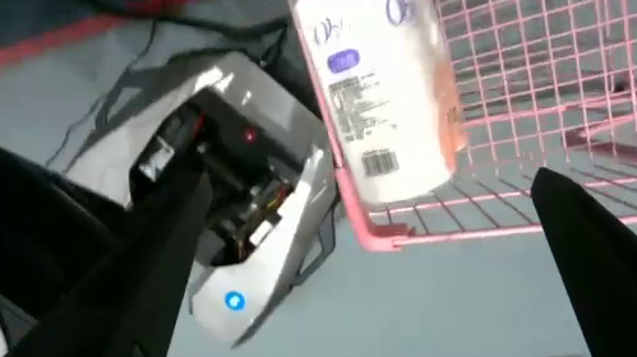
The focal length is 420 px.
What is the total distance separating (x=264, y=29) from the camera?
2.893ft

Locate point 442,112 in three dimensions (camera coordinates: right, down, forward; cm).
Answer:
(9.2, -4.9, 31.2)

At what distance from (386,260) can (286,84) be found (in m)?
0.483

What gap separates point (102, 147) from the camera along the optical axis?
0.912 meters

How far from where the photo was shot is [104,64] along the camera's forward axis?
0.980 meters

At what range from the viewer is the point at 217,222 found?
1000 millimetres

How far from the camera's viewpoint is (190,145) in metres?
0.926

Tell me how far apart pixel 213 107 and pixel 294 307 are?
545 mm

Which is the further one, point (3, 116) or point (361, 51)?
point (3, 116)

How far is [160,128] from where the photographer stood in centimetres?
92.1

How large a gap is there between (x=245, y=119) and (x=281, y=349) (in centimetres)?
64.6

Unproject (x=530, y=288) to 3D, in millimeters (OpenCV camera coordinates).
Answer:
(530, 277, 1022)

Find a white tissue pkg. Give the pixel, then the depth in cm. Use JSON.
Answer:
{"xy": [375, 83], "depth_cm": 28.6}

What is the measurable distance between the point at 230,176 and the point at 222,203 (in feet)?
0.242

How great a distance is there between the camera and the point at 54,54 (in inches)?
39.13

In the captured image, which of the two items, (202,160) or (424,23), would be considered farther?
(202,160)

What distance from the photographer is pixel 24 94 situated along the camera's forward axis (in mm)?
1050

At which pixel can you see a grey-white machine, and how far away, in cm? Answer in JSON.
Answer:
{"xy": [236, 223], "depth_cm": 98.9}
